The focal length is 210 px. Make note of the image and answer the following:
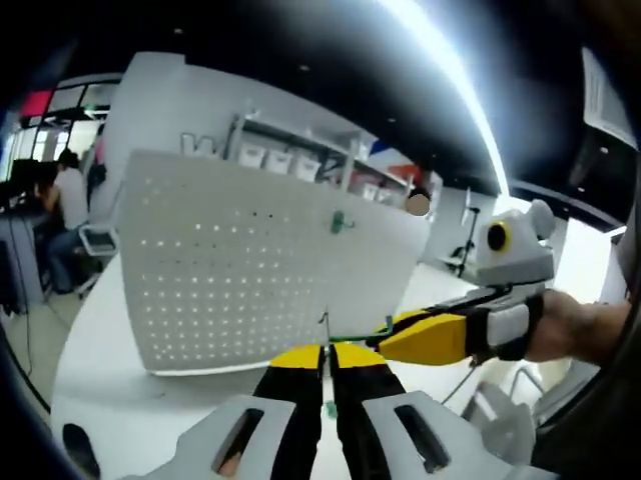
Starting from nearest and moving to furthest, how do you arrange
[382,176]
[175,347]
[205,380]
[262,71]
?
[175,347], [205,380], [262,71], [382,176]

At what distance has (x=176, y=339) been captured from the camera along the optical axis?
0.260 metres

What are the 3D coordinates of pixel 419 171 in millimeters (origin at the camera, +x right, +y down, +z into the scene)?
(2291, -1745, 4515)

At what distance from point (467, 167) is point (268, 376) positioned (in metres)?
5.025

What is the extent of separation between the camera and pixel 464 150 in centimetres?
305.6

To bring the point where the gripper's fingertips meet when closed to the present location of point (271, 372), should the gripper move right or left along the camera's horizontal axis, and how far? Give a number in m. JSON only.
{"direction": "left", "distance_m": 0.018}

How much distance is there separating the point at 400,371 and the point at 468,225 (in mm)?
5033

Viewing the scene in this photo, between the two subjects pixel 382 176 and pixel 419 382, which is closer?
pixel 419 382

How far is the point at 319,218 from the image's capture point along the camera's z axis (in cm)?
35.8

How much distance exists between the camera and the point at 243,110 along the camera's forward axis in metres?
1.754

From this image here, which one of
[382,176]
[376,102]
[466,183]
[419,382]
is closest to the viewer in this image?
[419,382]

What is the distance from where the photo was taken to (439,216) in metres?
4.804

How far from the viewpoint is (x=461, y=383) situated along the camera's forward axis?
38.7cm

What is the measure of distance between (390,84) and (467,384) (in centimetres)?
302.7

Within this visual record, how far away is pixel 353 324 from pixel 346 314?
56 mm

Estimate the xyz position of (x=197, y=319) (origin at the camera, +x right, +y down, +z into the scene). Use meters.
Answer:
(-0.196, 0.117, 0.276)

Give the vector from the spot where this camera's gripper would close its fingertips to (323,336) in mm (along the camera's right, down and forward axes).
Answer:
(2, 164, 341)

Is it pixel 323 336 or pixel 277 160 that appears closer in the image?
pixel 323 336

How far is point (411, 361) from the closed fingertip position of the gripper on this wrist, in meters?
0.059

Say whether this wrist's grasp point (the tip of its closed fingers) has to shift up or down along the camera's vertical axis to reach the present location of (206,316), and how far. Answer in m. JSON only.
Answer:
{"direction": "down", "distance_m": 0.063}

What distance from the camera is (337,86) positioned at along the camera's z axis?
2347 millimetres

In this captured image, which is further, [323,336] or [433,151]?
[433,151]

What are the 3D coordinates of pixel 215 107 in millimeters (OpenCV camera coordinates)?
(-1339, -1710, 2000)

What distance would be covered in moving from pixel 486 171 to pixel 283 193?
497.3 centimetres

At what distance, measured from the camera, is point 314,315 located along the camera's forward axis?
1.397 ft

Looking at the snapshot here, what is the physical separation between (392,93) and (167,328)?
3204 millimetres

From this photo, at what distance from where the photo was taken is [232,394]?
283mm
